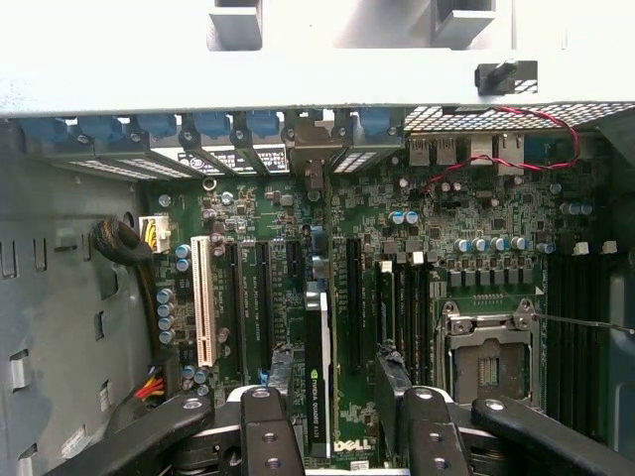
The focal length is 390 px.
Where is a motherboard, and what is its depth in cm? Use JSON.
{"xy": [418, 272], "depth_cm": 26.5}
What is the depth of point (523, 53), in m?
0.118
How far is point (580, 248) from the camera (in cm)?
26.0
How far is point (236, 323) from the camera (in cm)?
26.8
